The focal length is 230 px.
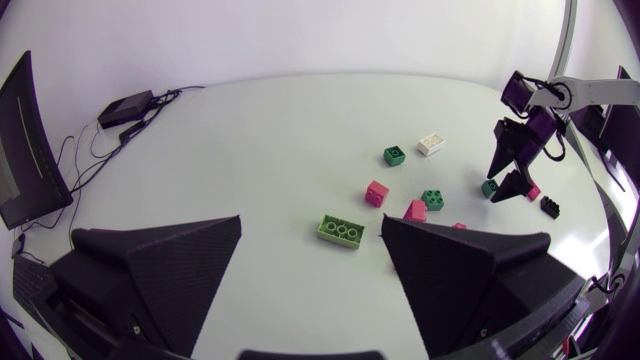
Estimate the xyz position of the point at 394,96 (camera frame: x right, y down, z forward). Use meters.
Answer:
(0.252, -0.195, 0.619)

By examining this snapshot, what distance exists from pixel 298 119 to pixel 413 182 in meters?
0.30

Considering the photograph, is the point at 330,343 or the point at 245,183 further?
the point at 245,183

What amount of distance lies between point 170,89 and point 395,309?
92.0 centimetres

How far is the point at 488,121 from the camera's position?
538mm

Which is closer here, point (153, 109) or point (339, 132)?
point (339, 132)

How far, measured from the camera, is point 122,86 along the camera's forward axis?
64.6cm

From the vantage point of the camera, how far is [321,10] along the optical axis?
0.58m

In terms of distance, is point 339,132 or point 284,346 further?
point 339,132

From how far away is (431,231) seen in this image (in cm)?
6.8

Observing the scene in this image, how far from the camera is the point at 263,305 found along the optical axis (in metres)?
0.25

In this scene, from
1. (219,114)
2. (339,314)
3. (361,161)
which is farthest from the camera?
(219,114)

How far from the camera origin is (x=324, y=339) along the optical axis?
0.22 m

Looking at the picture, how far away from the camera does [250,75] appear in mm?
725

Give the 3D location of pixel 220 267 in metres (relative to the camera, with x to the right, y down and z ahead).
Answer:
(-0.038, 0.044, 0.084)

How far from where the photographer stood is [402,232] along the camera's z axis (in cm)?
8.8

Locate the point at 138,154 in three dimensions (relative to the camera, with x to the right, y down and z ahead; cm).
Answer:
(-45.4, -2.2, 48.0)

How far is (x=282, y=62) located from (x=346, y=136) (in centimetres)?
39.0

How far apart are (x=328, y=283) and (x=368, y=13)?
73.2cm

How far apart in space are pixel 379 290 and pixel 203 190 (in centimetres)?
34.4

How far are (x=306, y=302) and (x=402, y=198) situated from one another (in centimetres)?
23.2

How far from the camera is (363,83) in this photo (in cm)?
67.8

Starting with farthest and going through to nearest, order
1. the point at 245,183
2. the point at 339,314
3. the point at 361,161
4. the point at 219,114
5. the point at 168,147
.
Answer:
the point at 219,114, the point at 168,147, the point at 361,161, the point at 245,183, the point at 339,314
